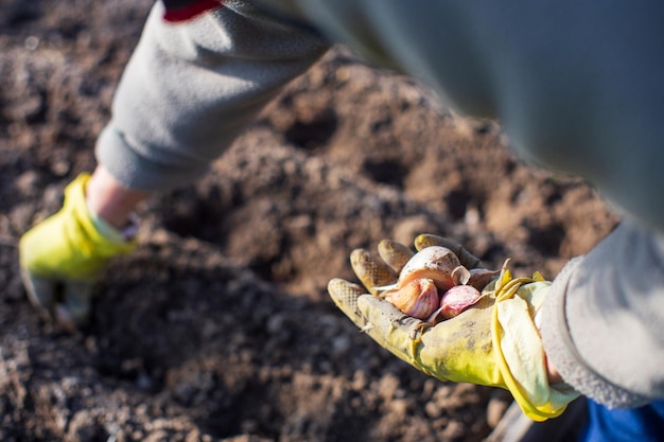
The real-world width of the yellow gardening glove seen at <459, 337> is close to nine centimetres.
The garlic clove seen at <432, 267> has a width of three centimetres.
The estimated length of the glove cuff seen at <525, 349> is ten centimetres.
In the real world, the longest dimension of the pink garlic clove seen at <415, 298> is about four centimetres.
